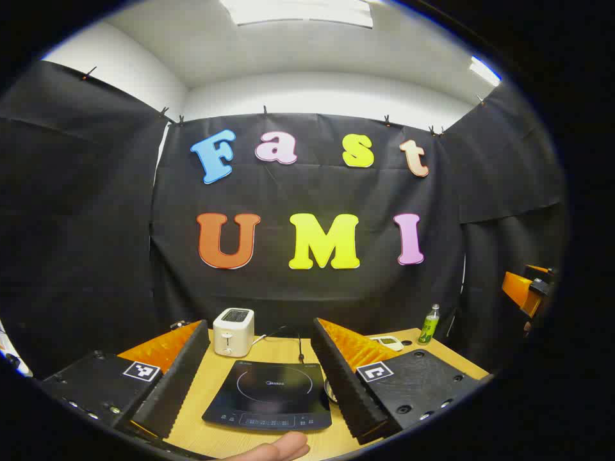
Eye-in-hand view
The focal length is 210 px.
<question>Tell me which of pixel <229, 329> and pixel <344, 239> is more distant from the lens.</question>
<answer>Pixel <344, 239>.</answer>
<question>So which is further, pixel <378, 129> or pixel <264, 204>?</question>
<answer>Pixel <378, 129>.</answer>
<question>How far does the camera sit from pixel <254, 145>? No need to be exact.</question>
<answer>1.04m.</answer>
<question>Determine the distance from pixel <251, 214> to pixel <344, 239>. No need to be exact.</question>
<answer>0.47m.</answer>
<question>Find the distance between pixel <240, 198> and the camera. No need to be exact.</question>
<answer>0.96m.</answer>
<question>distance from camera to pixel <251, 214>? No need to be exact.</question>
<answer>0.96m.</answer>
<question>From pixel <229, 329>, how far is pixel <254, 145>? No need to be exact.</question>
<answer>1.03m.</answer>
